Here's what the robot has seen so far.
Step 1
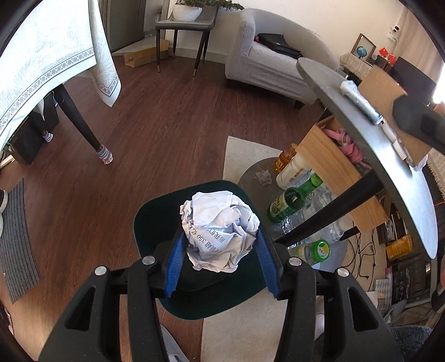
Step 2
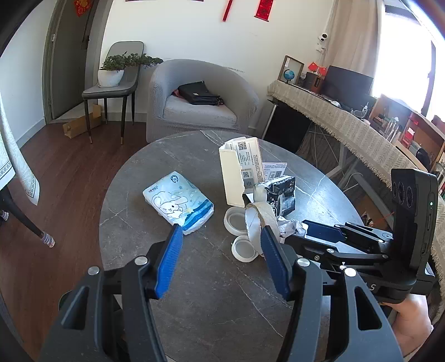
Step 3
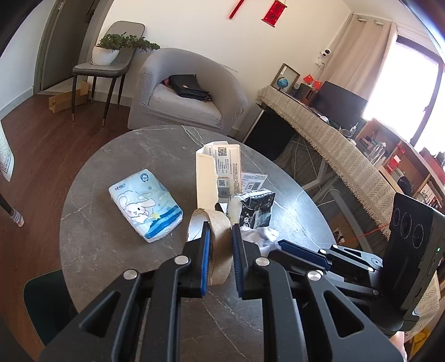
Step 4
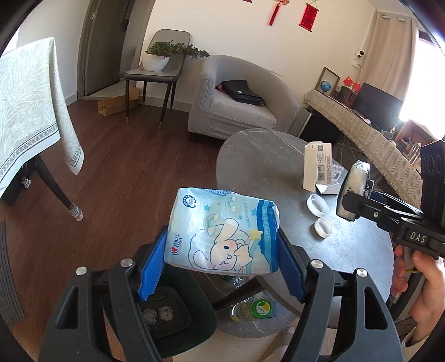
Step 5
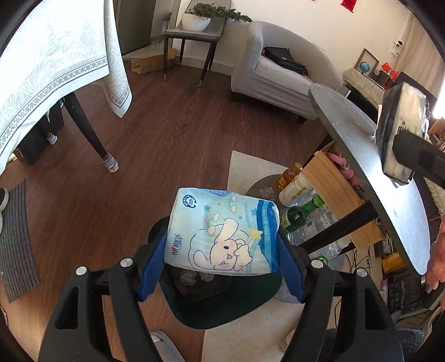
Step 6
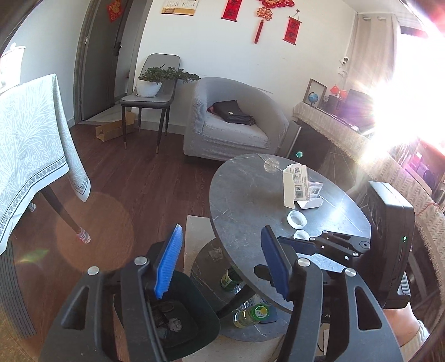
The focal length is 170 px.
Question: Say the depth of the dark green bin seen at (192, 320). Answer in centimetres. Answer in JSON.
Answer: {"value_cm": 48.5}

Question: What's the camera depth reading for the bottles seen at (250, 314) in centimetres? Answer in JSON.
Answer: {"value_cm": 33.3}

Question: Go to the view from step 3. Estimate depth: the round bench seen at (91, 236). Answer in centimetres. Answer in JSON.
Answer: {"value_cm": 12.4}

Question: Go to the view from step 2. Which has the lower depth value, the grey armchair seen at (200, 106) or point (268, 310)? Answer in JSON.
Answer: {"value": "point (268, 310)"}

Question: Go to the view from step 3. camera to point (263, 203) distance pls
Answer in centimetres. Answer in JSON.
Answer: {"value_cm": 21.4}

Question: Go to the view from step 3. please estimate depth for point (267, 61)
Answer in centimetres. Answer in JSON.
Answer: {"value_cm": 128.8}

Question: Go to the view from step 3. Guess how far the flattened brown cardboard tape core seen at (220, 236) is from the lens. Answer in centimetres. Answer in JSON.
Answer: {"value_cm": 11.1}

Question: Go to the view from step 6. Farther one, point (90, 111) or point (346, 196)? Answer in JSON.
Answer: {"value": "point (90, 111)"}

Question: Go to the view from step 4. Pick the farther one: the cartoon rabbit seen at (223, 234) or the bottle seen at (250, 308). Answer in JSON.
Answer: {"value": "bottle"}

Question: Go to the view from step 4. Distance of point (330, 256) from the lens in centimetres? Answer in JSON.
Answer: {"value_cm": 18.3}

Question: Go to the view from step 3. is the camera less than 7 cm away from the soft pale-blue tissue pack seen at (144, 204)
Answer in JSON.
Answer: {"value": false}

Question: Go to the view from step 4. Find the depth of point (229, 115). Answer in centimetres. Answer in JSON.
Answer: {"value_cm": 102.3}

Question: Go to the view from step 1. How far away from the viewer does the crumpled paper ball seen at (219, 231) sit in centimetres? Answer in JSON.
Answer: {"value_cm": 10.2}

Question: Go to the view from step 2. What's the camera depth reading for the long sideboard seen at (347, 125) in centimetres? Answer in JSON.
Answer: {"value_cm": 72.7}

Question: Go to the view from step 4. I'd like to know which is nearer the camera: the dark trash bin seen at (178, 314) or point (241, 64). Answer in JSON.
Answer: {"value": "dark trash bin seen at (178, 314)"}

